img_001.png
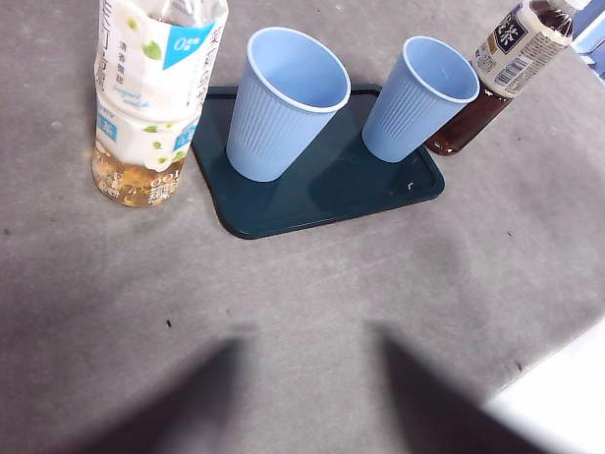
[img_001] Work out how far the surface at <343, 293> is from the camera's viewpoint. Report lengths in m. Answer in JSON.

{"estimate_m": 0.381}

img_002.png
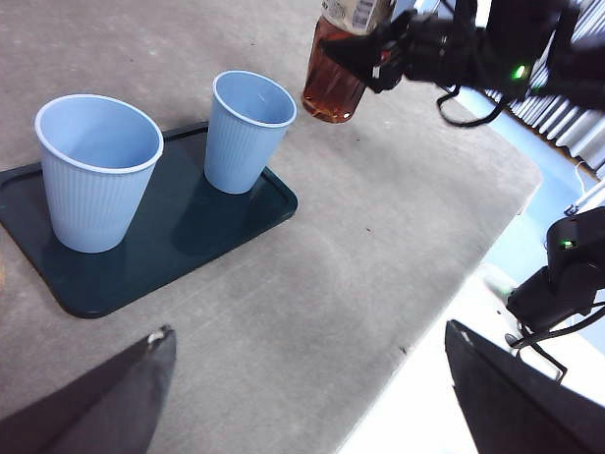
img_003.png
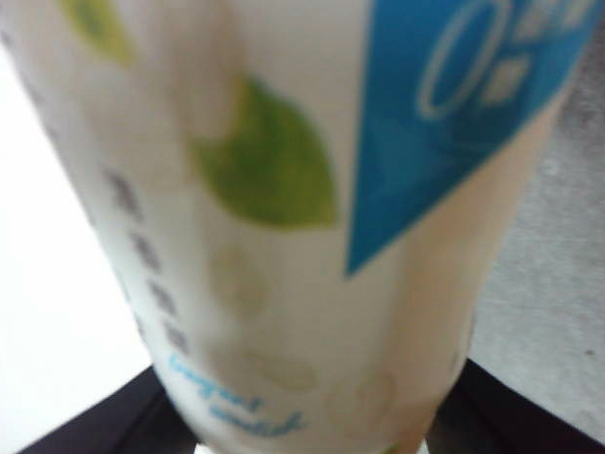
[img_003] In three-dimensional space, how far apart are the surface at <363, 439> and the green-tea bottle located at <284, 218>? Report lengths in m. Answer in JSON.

{"estimate_m": 0.046}

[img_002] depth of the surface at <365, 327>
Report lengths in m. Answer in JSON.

{"estimate_m": 0.446}

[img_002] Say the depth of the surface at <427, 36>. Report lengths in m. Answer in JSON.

{"estimate_m": 0.428}

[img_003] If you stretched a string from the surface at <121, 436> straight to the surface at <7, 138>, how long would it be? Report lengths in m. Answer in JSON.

{"estimate_m": 0.492}

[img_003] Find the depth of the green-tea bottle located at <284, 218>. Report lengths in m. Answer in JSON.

{"estimate_m": 0.044}

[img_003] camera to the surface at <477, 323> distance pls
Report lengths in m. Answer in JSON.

{"estimate_m": 0.304}

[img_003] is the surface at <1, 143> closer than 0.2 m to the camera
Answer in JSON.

{"estimate": false}

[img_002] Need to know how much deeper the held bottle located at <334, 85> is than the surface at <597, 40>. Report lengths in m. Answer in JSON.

{"estimate_m": 0.231}

